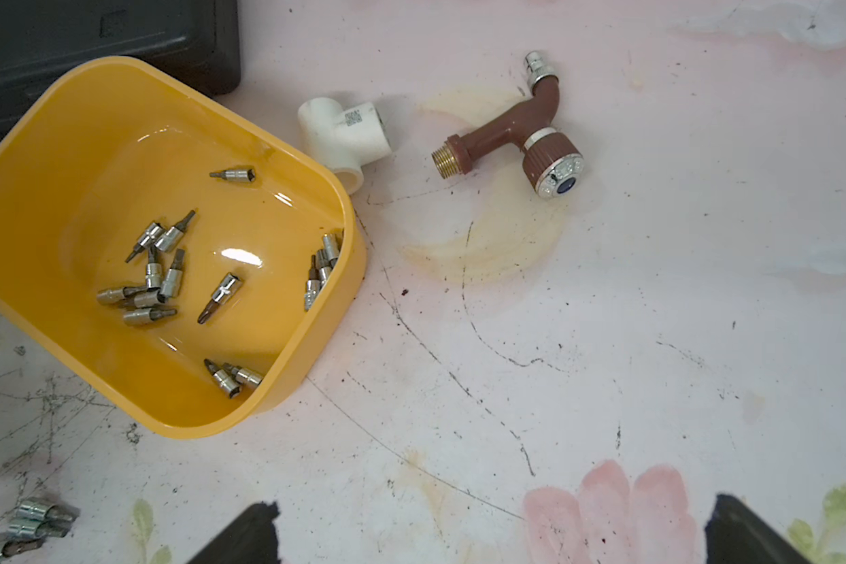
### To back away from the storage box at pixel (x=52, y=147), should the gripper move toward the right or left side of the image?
right

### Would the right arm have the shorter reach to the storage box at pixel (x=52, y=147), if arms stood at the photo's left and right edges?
no

